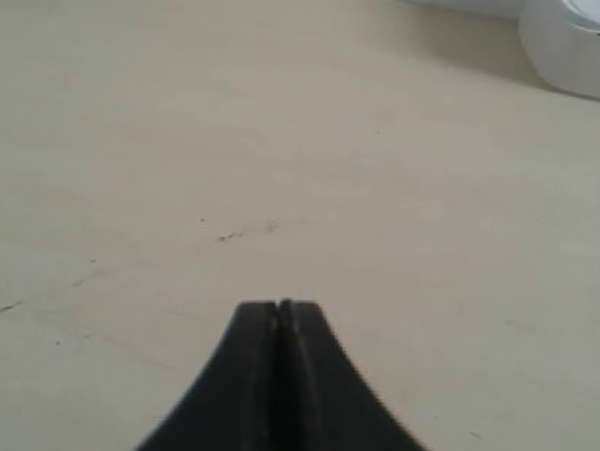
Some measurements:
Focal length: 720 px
Camera-wise, the desk at (75, 138) or the surface at (259, 440), which is closer? Answer in a sentence. -> The surface at (259, 440) is the nearer one.
What's the range from the camera to the surface at (65, 426)? Answer in a sentence. -> That's 11.2 in.
Tell which is farther away: the surface at (308, 63) or the surface at (100, 434). Tell me briefly. -> the surface at (308, 63)
Tell me how far into the scene the surface at (523, 379) sits, measured from the camera. Answer in a sentence. -> I'd say 13.5 in.
depth from camera for the surface at (106, 317)
Tell me briefly. -> Estimated at 12.8 in.
What's the depth to the surface at (435, 415)? Tell me briefly. -> Close to 12.6 in.
Roughly how far is the surface at (523, 379) from the desk at (75, 138) in the actual scene? Tell me briefly. -> About 10.7 in.
Measure how far the surface at (308, 63) and the surface at (100, 434) are from each other. Tell me briefly. -> Somewhere around 13.0 in.
